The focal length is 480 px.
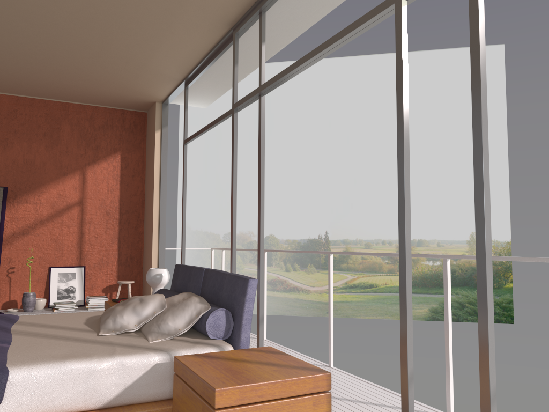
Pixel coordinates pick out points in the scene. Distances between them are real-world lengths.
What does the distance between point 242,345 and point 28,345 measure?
1.21m

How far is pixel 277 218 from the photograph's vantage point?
23585 millimetres

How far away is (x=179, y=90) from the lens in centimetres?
618

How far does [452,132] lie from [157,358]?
21.9 metres

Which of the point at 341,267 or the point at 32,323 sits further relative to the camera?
the point at 341,267

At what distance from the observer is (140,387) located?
247cm

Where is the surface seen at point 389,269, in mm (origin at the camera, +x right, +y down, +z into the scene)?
(5380, 2972, 22244)

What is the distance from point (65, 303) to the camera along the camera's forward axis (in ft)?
20.5

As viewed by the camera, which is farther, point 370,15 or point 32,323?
point 32,323

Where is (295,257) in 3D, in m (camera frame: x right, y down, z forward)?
(1.04, 2.53, 23.25)

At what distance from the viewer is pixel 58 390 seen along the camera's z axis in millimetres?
2302

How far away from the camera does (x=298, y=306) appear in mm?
23025

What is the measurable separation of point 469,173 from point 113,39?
20084 millimetres

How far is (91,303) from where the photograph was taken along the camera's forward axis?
6.24m

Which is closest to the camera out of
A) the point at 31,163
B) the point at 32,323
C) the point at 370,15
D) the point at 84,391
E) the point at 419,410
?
the point at 84,391

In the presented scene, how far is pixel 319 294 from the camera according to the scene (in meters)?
22.9

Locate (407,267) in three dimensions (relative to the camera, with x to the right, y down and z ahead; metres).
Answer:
(0.64, 0.30, 2.28)

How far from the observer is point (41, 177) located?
6.55m

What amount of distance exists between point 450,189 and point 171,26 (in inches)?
777

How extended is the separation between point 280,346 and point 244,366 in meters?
2.80

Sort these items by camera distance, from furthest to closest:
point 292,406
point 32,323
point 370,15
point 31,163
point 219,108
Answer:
point 219,108
point 31,163
point 32,323
point 370,15
point 292,406

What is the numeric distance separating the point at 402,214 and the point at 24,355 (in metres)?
2.05

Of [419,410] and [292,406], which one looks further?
[419,410]
